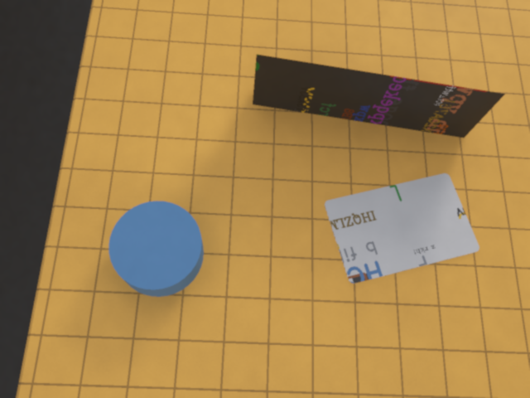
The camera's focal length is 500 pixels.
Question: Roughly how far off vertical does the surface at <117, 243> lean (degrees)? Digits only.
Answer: 90

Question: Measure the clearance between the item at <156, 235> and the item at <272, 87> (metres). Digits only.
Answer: 0.091

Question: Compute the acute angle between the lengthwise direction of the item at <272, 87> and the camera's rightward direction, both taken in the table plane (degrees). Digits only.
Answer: 8

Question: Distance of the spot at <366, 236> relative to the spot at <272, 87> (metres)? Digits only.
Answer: 0.110

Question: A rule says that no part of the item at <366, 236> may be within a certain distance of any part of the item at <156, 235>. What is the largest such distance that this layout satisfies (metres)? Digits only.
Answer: 0.079

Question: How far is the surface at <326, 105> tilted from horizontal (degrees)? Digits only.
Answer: 90

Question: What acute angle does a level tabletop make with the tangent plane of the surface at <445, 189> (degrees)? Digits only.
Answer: 0

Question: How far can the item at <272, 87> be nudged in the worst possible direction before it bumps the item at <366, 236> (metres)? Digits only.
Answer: 0.029

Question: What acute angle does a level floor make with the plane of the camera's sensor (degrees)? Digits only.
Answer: 21

